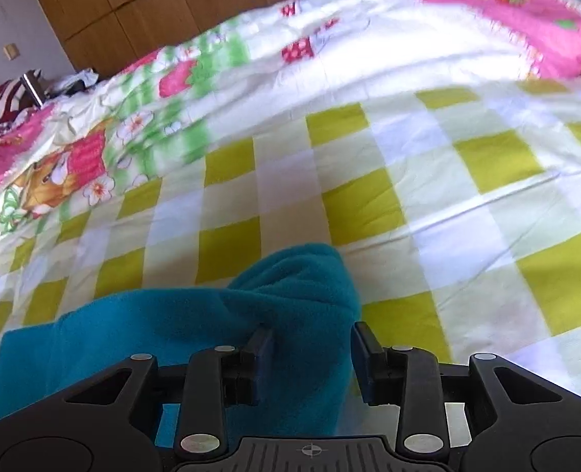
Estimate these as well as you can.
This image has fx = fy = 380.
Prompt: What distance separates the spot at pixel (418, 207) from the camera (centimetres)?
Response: Around 24.7cm.

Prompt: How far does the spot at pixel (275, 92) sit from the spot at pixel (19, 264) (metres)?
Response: approx 0.398m

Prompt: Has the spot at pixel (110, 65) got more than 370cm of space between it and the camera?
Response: nope

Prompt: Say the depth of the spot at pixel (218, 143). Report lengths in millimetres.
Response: Maybe 394mm.

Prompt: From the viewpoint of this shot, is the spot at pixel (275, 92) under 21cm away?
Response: nope

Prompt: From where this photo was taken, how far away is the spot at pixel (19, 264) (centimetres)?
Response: Its depth is about 41.6cm.

